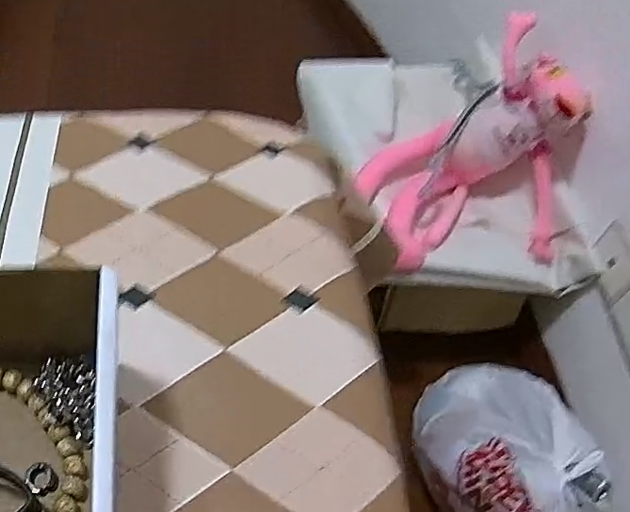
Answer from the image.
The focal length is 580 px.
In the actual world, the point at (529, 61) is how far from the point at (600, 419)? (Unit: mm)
approx. 508 millimeters

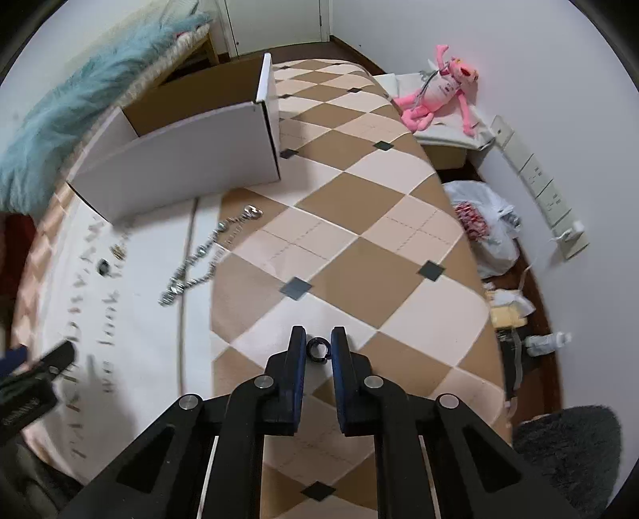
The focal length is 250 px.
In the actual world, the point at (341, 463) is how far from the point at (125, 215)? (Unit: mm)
approx. 253 millimeters

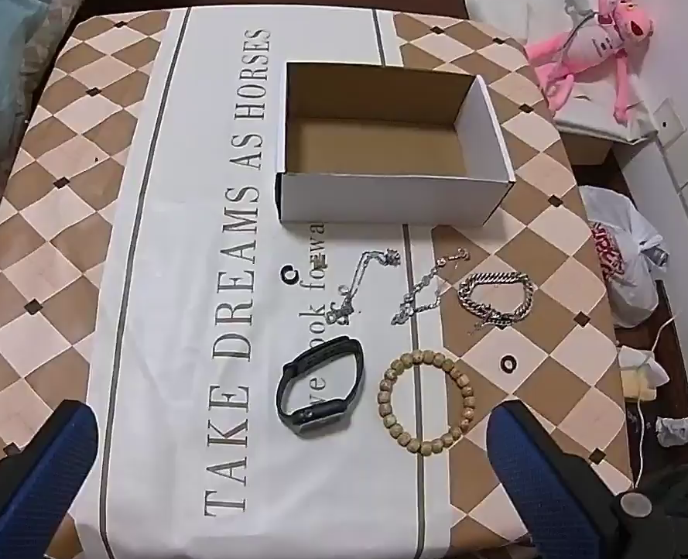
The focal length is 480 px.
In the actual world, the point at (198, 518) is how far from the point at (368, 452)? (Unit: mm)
approx. 128 millimeters

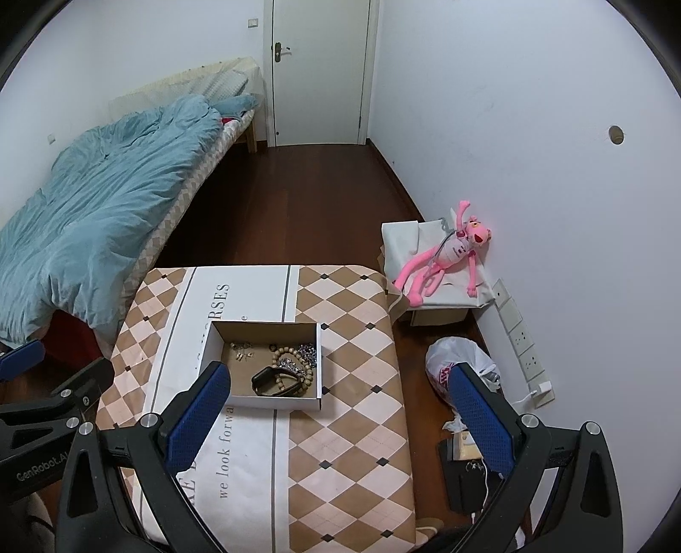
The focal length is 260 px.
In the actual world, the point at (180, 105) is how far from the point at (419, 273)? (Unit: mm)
approx. 1810 millimeters

